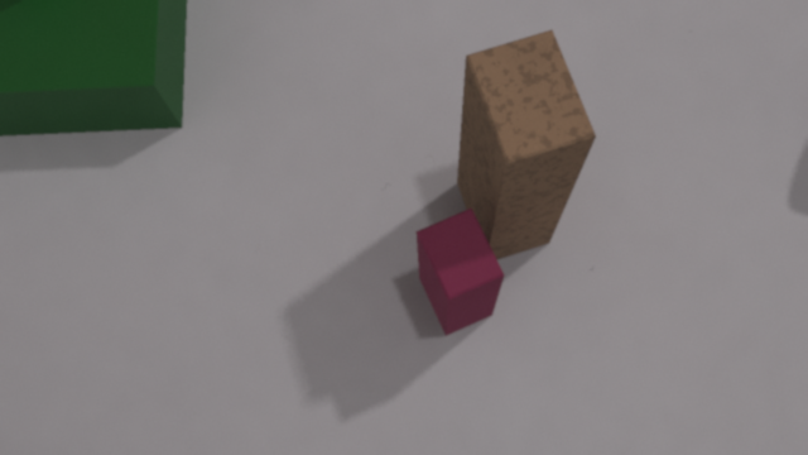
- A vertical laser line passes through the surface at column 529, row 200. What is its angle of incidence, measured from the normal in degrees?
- roughly 90 degrees
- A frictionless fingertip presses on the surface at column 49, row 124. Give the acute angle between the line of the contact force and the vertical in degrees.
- roughly 90 degrees
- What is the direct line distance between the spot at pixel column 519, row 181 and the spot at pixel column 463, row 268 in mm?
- roughly 39 millimeters
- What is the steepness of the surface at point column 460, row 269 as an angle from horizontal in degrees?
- roughly 0 degrees
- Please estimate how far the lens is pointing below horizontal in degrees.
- roughly 73 degrees
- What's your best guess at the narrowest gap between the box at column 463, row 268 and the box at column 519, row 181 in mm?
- roughly 7 millimeters
